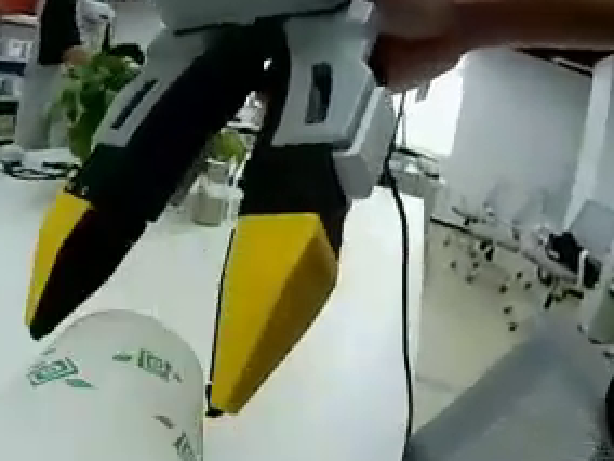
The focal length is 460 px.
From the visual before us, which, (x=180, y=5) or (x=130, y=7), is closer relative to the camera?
(x=180, y=5)

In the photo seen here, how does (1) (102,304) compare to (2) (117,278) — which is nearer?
(1) (102,304)

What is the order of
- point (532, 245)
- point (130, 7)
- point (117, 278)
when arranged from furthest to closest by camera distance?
point (130, 7)
point (532, 245)
point (117, 278)

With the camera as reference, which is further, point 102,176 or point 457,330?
point 457,330

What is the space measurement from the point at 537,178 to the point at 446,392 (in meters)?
3.689

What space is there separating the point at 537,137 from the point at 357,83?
562.3cm

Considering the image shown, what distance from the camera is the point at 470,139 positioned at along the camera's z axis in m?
5.274

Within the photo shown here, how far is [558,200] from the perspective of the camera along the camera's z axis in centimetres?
470.3

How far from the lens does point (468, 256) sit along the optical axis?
474.7 centimetres

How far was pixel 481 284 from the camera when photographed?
4.023 m

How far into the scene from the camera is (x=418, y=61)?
21.4 cm

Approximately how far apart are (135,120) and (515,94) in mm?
5787

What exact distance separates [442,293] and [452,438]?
10.914 feet

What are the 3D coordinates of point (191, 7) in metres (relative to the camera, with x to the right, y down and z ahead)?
(-0.039, -0.086, 0.156)

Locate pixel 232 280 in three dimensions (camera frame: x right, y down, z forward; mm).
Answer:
(-18, 12, 110)

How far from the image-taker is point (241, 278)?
0.357ft

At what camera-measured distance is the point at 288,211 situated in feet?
0.372

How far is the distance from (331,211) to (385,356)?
455 millimetres

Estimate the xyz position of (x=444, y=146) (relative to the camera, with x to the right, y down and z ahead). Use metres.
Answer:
(1.694, -1.010, 5.327)

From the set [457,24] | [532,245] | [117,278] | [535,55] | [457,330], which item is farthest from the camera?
[535,55]

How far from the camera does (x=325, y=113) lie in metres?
0.134

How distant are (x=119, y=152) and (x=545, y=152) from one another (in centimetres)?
561.0

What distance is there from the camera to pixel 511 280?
438.9cm
